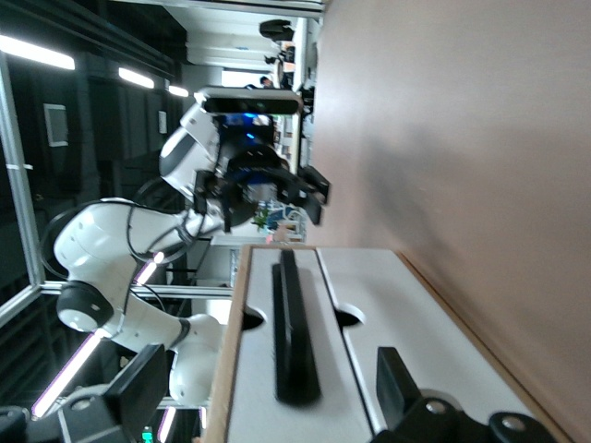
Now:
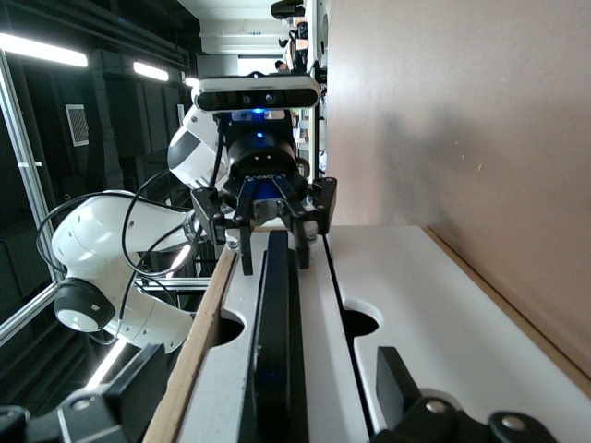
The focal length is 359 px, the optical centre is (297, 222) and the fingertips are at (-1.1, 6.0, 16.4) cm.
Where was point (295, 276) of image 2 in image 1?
[297, 283]
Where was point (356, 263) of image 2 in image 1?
[342, 276]
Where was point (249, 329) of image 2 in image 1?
[270, 321]
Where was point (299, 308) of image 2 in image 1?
[304, 308]
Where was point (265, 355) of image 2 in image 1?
[295, 332]
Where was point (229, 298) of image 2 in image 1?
[249, 297]
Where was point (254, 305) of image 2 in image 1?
[270, 303]
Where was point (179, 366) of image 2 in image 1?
[224, 346]
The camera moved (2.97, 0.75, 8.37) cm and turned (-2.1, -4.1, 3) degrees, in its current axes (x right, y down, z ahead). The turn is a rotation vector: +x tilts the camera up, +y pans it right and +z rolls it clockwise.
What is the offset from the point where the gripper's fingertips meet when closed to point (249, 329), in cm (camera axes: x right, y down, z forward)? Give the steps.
In image 1: (270, 321)
Lens distortion: small
Without the rotation = (270, 321) rotated by (2.1, 4.1, -3) degrees = (301, 307)
Shift in x = 301 - 249 = 52 px
Pixels from centre = 301 - 297 = 4 px
Depth = (focal length * move right - pixels from centre * move ahead) / shift = (359 * 2.97 - 4 * 8.37) / 52 = (1066.23 - 33.48) / 52 = 1032.75 / 52 = 19.9 cm
Right of the camera = (x - centre x) * depth / focal length = (249 - 297) * 19.9 / 359 = -2.7 cm
Down from the camera = (y - centre y) * depth / focal length = (329 - 222) * 19.9 / 359 = 5.9 cm
Offset = (right, down, depth) - fingertips = (-2.7, 5.9, 19.9) - (-1.1, 6.0, 16.4) = (-1.6, -0.1, 3.5) cm
Would closing now pinch that exact spot? no
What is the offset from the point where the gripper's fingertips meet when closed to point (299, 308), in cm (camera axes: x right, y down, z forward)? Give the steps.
In image 1: (304, 308)
Lens distortion: small
Without the rotation = (304, 308) rotated by (2.1, 4.1, -3) degrees = (334, 293)
Shift in x = 334 - 299 = 35 px
Pixels from centre = 334 - 297 = 37 px
Depth = (focal length * move right - pixels from centre * move ahead) / shift = (359 * 2.97 - 37 * 8.37) / 35 = (1066.23 - 309.69) / 35 = 756.54 / 35 = 21.6 cm
Right of the camera = (x - centre x) * depth / focal length = (299 - 297) * 21.6 / 359 = 0.1 cm
Down from the camera = (y - centre y) * depth / focal length = (308 - 222) * 21.6 / 359 = 5.2 cm
Offset = (right, down, depth) - fingertips = (0.1, 5.2, 21.6) - (-1.1, 6.0, 16.4) = (1.2, -0.8, 5.2) cm
Would closing now pinch that exact spot? no
